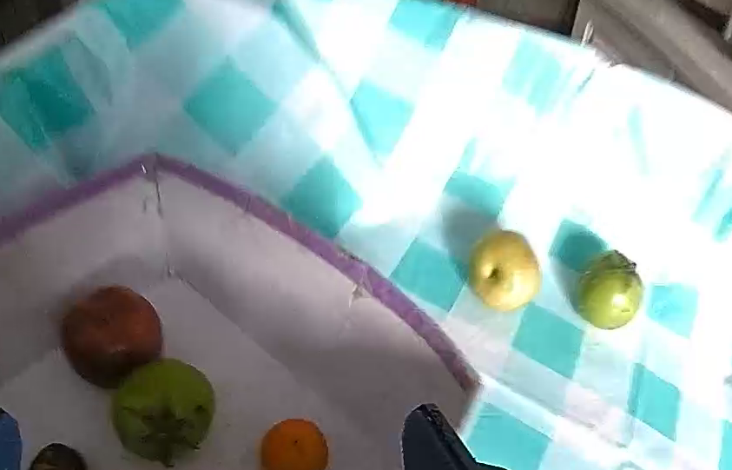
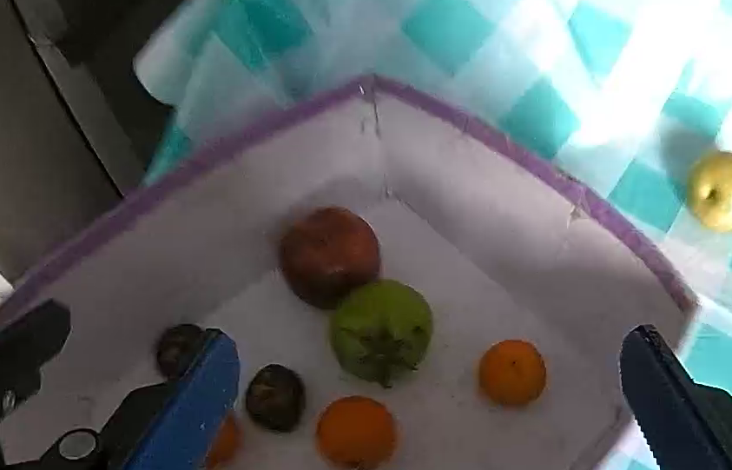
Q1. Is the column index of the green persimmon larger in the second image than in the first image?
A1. yes

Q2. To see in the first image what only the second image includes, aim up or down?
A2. down

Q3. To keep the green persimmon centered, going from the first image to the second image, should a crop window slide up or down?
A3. up

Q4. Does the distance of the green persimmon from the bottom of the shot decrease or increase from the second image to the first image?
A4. decrease

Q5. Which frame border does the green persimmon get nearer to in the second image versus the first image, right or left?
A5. right

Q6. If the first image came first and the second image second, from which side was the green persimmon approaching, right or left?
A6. left

